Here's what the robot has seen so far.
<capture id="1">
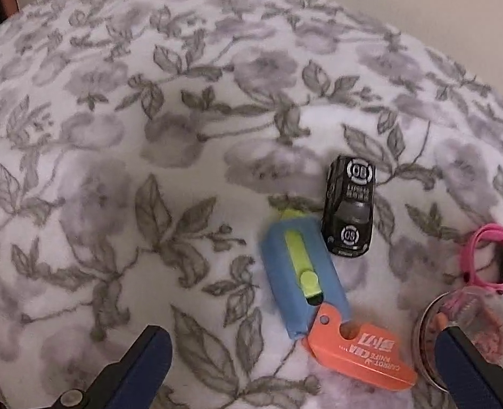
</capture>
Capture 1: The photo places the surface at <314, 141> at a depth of 25.3 centimetres.
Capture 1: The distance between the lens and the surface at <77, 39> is 33.2 centimetres.
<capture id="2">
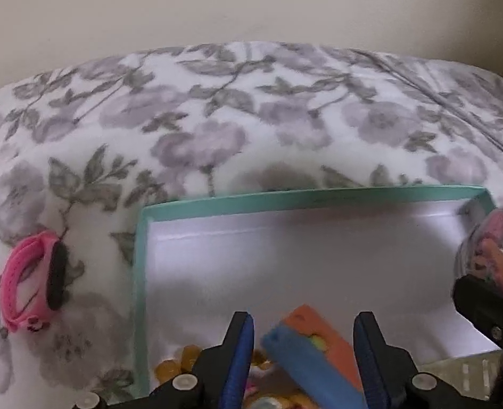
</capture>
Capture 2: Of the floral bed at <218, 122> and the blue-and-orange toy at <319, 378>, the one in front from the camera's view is the blue-and-orange toy.
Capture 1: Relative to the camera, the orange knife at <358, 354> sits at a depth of 15.7 centimetres.
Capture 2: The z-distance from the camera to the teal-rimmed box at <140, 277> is 16.1 centimetres.
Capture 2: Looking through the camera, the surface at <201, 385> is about 7.1 centimetres away.
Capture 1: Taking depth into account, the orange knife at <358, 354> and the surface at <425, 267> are 8.8 centimetres apart.
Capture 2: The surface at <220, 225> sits 19.8 centimetres from the camera.
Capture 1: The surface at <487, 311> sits 16.3 centimetres from the camera.
